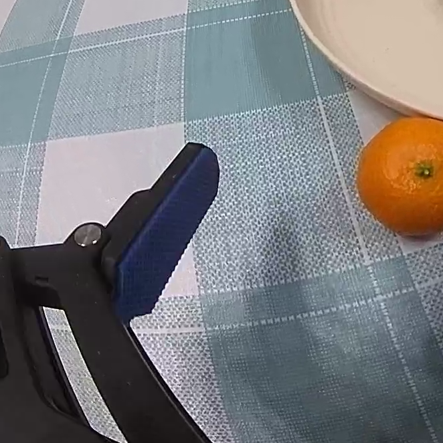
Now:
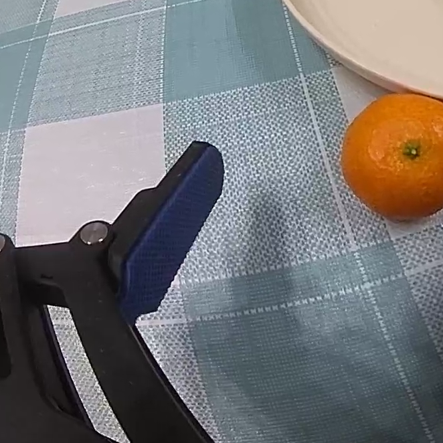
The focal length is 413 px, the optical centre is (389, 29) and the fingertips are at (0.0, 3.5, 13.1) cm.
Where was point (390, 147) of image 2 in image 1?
[404, 167]
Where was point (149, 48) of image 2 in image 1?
[169, 68]
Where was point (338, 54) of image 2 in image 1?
[354, 78]
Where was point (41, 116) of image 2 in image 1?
[61, 130]
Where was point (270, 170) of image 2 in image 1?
[287, 188]
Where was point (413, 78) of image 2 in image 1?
[425, 102]
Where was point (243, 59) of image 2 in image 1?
[262, 81]
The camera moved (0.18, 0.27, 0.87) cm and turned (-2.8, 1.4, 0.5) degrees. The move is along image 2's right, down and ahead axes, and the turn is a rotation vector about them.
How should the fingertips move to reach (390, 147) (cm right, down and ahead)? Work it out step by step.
Same point in image 1: (404, 167)
Lens distortion: small
Corrected for the turn = (404, 167) rotated by (2.8, -1.4, -0.5) degrees = (395, 145)
Disparity in x = 395 - 390 = 5 px, too small to triangulate
Depth ≈ 12.8 cm
Right of the camera = (x - centre x) · depth / focal length = (390 - 389) · 12.8 / 413 = 0.0 cm
Down from the camera = (y - centre y) · depth / focal length = (147 - 29) · 12.8 / 413 = 3.7 cm
From the fingertips = (right, down, depth) - fingertips = (0.0, 3.7, 12.8) - (0.0, 3.5, 13.1) = (0.0, 0.2, -0.3) cm
Between the fingers? yes
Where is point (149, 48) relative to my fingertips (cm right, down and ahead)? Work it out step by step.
Same point in image 1: (169, 68)
Lens distortion: too large to triangulate
Depth ≈ 18.7 cm
Right of the camera ≈ -12.4 cm
Down from the camera ≈ 1.0 cm
From the fingertips = (right, down, depth) - fingertips = (-12.4, 1.0, 18.7) - (0.0, 3.5, 13.1) = (-12.4, -2.5, 5.6) cm
Between the fingers? no
